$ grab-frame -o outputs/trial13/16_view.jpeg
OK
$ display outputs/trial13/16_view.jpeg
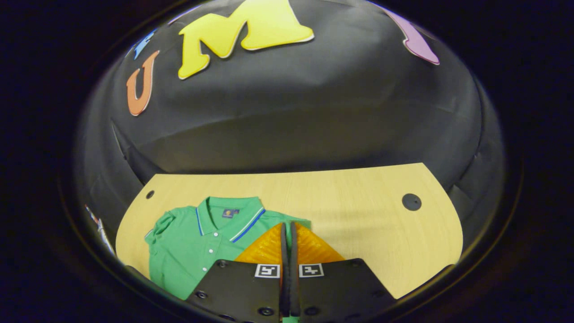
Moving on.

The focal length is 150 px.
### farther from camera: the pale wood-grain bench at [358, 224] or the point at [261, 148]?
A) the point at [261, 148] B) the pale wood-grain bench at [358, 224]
A

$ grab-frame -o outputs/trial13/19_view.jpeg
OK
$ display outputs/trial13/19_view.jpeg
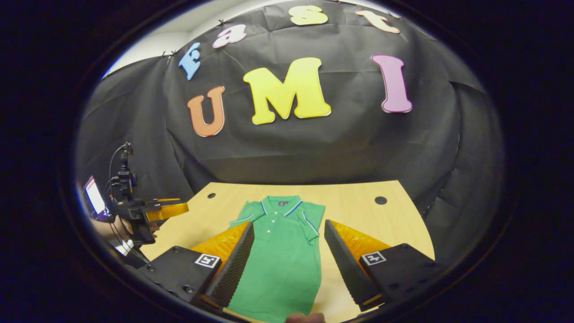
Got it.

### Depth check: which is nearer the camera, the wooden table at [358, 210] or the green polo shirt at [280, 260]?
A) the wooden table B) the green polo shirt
B

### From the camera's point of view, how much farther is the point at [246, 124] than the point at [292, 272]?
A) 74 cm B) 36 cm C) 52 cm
B

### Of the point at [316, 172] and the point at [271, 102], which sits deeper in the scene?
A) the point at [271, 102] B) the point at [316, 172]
B

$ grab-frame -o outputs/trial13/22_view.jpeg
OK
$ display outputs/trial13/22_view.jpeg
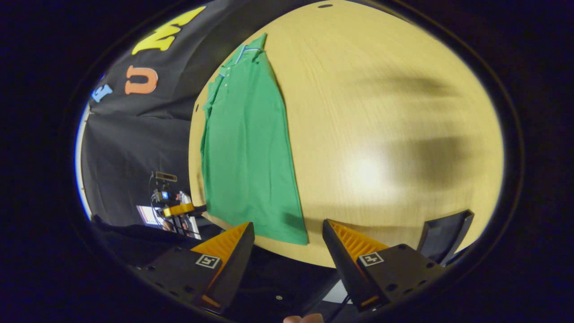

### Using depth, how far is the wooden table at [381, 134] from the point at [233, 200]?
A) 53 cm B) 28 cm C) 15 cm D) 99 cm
B

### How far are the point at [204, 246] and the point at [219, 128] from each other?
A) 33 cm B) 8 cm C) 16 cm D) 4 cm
A

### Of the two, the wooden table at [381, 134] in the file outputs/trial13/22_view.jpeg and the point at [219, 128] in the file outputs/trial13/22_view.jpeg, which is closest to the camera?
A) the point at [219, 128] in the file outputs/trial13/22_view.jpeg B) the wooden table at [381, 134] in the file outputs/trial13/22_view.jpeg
B

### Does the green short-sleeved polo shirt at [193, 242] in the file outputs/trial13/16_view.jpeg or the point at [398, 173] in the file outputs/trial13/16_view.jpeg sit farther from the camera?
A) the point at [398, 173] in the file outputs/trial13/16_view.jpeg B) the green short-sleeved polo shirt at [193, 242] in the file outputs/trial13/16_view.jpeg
A

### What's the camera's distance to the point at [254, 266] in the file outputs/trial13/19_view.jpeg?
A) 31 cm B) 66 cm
A

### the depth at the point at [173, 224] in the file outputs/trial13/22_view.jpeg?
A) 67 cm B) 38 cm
B

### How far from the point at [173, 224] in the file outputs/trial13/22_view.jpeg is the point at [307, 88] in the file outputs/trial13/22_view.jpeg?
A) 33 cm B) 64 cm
B

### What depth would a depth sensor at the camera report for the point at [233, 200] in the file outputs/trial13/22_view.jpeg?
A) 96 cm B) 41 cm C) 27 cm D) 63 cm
C

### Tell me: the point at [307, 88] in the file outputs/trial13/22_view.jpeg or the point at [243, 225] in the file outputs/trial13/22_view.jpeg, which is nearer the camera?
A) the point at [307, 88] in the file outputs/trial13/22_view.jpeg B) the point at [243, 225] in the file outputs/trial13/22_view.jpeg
B

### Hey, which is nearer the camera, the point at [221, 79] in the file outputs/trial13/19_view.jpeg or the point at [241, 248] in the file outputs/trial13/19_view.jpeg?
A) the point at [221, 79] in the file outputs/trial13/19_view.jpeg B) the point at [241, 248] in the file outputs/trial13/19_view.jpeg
B

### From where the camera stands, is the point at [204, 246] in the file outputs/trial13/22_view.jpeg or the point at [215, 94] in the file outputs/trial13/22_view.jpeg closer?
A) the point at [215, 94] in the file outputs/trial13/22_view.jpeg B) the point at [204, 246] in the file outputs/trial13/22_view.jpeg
B

